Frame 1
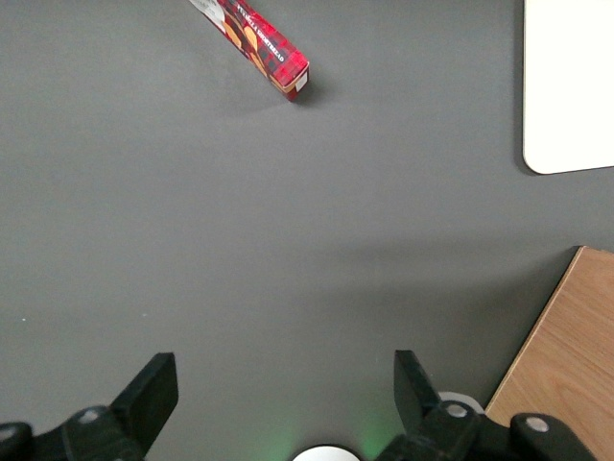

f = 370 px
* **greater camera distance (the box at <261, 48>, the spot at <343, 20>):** The spot at <343, 20>.
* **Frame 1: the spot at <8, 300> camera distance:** 602 mm.
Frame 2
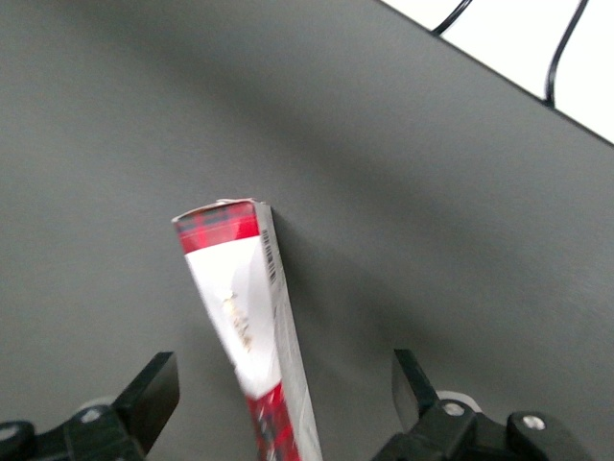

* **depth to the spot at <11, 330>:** 281 mm.
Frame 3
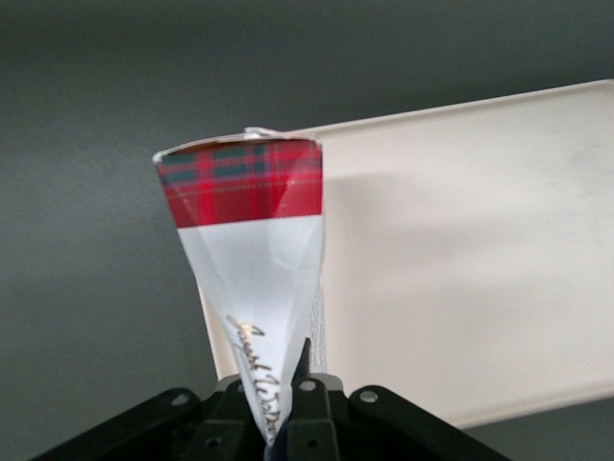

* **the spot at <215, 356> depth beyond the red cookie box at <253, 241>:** 206 mm.
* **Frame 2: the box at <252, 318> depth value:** 170 mm.
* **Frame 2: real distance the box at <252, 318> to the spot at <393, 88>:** 195 mm.
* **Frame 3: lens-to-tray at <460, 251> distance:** 314 mm.
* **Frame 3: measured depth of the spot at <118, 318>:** 298 mm.
